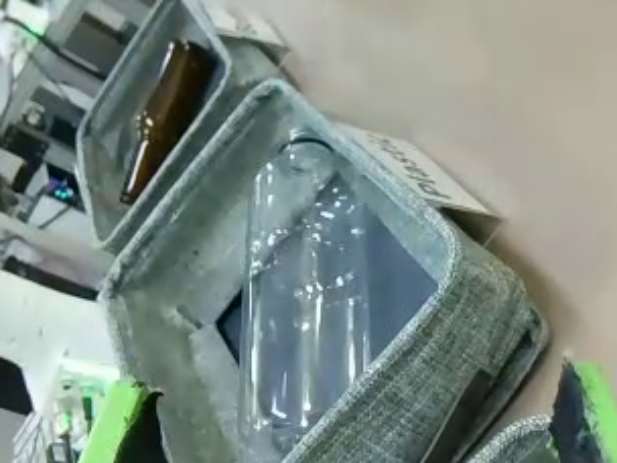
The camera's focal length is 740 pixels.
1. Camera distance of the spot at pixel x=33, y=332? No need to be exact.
92cm
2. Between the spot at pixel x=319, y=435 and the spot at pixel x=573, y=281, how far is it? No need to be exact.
16cm
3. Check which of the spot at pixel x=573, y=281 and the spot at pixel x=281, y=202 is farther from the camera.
the spot at pixel x=281, y=202
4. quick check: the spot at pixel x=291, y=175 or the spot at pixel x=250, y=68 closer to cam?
the spot at pixel x=291, y=175
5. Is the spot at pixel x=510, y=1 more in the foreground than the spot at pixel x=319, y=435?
no
